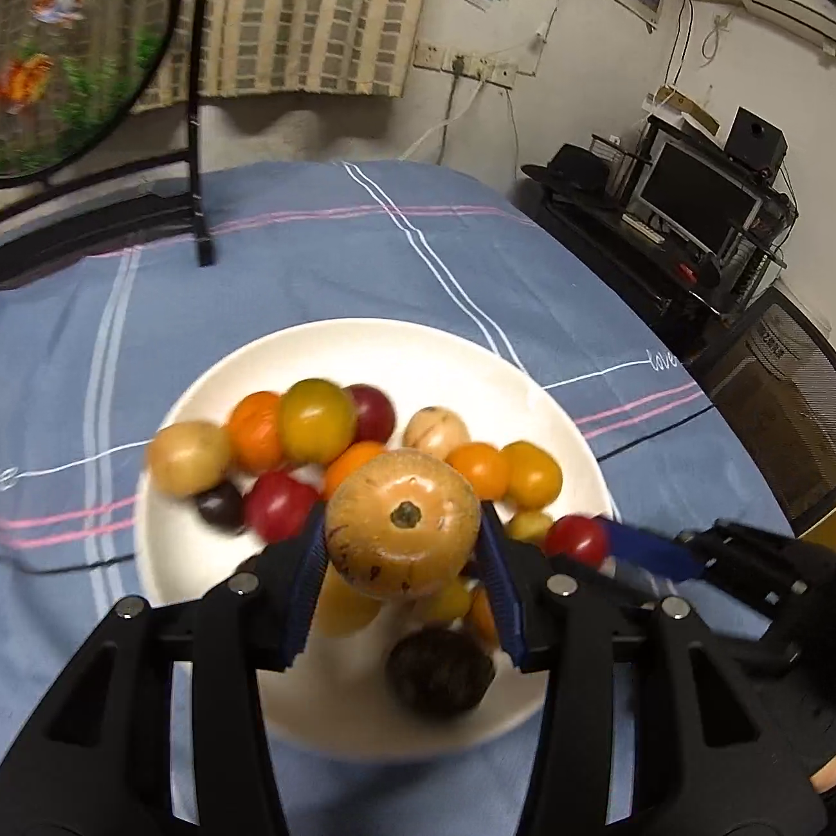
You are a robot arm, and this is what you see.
Tell me if the tan round fruit @ 402,521 is wider than 5.7 centimeters. Return a boolean. false
For this image, determine the depth of the monitor @ 703,201. Answer in centimetres. 89.9 centimeters
Identify the one closer to the camera: the tan round fruit @ 402,521 or the red tomato @ 581,538. the tan round fruit
